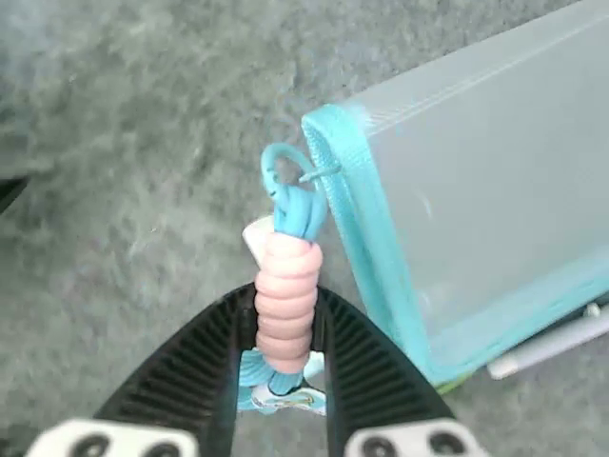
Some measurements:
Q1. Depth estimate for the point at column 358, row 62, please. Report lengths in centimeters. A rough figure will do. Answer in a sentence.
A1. Relative to the camera, the point at column 358, row 62 sits at a depth of 20 centimeters.

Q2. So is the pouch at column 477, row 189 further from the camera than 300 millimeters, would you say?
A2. No

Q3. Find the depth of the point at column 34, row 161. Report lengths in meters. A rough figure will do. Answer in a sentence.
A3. Measured from the camera, the point at column 34, row 161 is 0.21 meters away.

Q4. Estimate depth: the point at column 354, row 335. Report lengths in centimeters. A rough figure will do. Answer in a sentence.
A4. Seen from the camera, the point at column 354, row 335 lies at a depth of 11 centimeters.

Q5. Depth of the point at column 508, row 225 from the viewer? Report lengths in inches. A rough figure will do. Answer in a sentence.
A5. From the viewpoint of this photo, the point at column 508, row 225 is 8 inches away.

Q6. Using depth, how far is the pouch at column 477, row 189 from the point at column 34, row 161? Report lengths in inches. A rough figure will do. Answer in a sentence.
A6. The straight-line distance between the pouch at column 477, row 189 and the point at column 34, row 161 is 8 inches.

